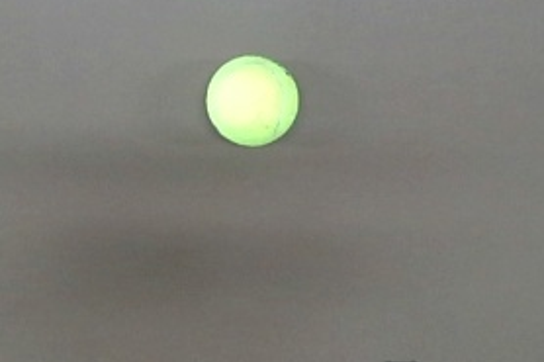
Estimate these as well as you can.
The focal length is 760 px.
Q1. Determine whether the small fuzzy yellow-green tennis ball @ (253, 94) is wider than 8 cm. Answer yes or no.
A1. no

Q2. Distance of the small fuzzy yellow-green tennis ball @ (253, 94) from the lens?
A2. ~20.9 in

